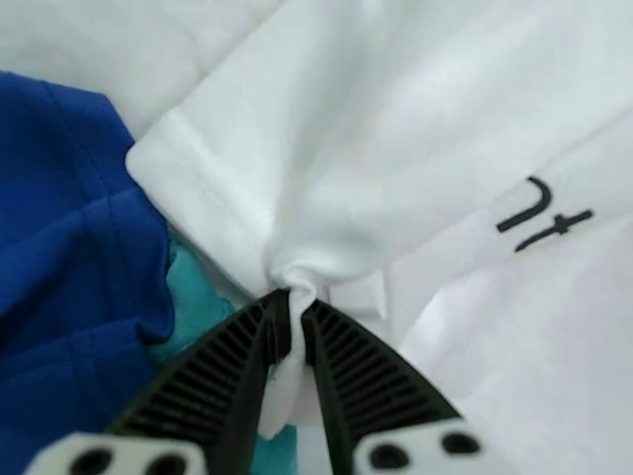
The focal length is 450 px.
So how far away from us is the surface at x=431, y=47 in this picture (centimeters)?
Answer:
11.1 centimeters
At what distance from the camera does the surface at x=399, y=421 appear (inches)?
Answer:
3.2 inches
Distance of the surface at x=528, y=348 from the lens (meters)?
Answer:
0.123 meters
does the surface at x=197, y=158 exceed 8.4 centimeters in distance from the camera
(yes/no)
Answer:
Yes
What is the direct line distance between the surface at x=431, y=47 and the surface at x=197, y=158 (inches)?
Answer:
2.6 inches
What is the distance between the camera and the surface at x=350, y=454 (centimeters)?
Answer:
7.6 centimeters
